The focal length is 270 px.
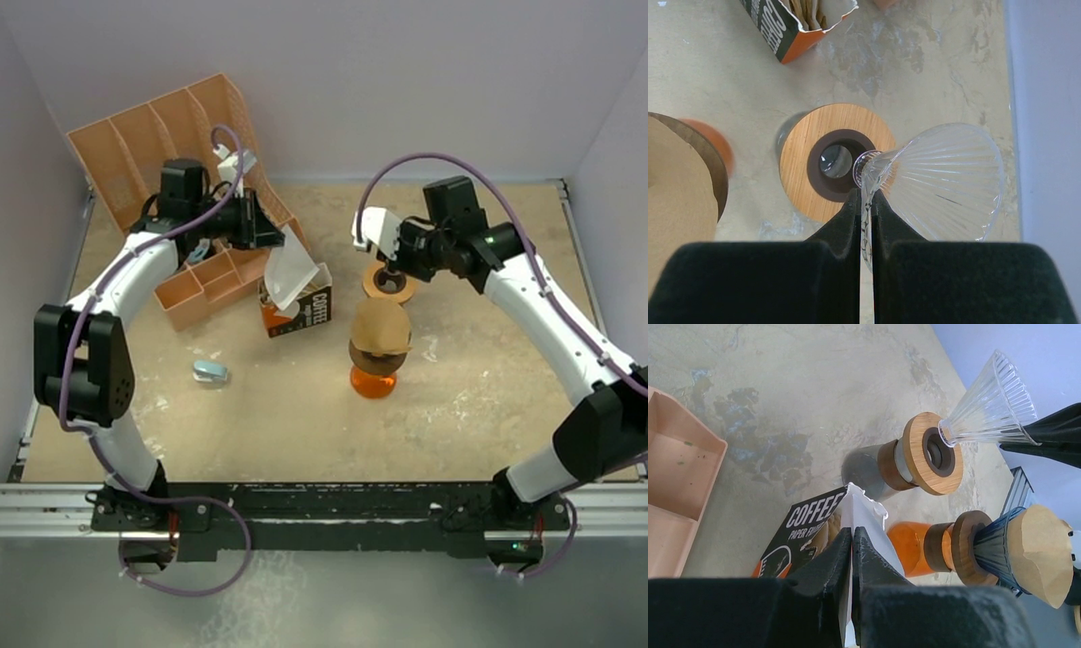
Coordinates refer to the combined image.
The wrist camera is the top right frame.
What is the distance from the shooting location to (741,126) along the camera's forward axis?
0.31m

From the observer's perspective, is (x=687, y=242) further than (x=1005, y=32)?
No

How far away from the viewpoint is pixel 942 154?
15.9cm

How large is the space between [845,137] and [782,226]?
19.7 centimetres

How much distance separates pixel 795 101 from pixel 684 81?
0.12 metres

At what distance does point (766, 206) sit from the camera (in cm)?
33.7

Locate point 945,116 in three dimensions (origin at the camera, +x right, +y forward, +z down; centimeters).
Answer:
(12.3, 42.6, -7.9)

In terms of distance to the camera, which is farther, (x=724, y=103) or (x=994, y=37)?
(x=994, y=37)

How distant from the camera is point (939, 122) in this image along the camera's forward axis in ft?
1.39

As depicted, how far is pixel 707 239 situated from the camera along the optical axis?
0.12 meters

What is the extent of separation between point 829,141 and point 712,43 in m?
0.19

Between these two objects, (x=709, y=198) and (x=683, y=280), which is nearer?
(x=683, y=280)

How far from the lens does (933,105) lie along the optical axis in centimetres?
41.4

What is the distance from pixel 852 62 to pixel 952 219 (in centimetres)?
26.0

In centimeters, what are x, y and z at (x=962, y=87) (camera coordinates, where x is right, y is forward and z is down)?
(15.2, 43.0, -12.7)

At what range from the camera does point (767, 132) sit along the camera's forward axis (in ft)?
1.06

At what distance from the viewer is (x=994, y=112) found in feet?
1.54
